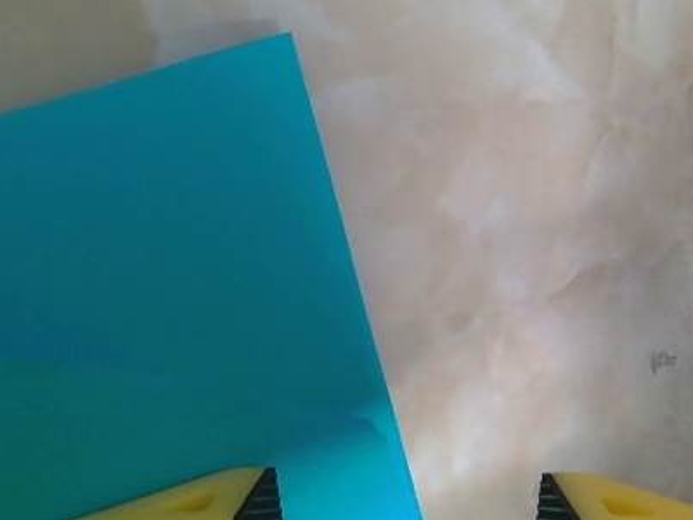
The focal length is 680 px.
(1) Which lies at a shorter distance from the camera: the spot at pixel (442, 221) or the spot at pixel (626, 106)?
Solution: The spot at pixel (442, 221)
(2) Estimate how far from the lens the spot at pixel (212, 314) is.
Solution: 8.7 centimetres
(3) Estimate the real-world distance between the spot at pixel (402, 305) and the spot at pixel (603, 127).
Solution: 6.3 centimetres
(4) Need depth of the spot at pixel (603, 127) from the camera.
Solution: 13.7 centimetres
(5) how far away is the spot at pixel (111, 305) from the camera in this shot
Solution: 8.0 centimetres
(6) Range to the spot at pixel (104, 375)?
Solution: 8.0 centimetres
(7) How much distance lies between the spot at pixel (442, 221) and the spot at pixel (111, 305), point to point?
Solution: 5.4 centimetres
